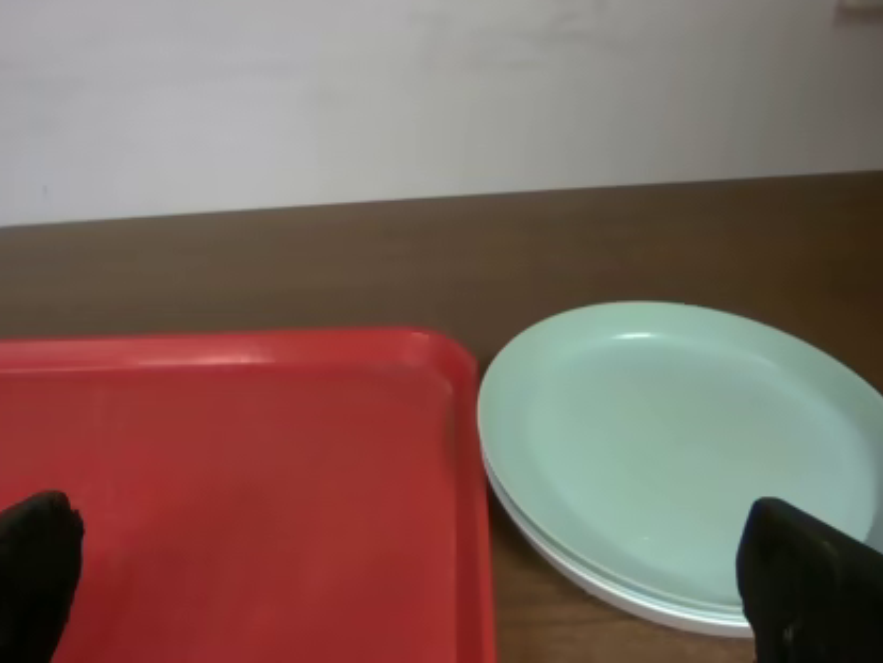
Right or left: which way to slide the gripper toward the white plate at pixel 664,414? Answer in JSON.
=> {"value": "right"}
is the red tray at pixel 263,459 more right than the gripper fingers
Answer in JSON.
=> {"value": false}
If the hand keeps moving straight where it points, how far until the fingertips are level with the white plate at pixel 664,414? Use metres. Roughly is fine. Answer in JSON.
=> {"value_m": 0.21}
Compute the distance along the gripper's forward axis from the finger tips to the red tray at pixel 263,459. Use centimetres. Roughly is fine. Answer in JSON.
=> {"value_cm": 21}
